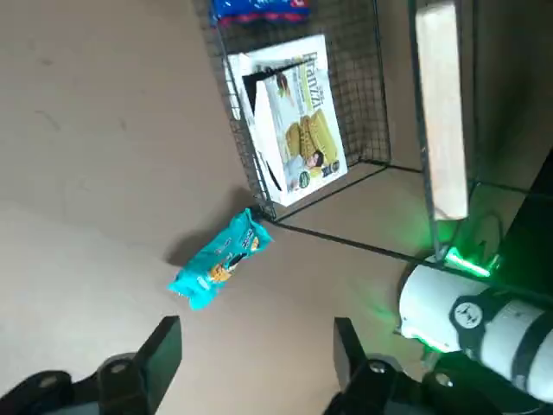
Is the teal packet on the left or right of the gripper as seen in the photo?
It's left for the teal packet.
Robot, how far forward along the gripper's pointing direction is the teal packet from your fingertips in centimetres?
19.6cm more.
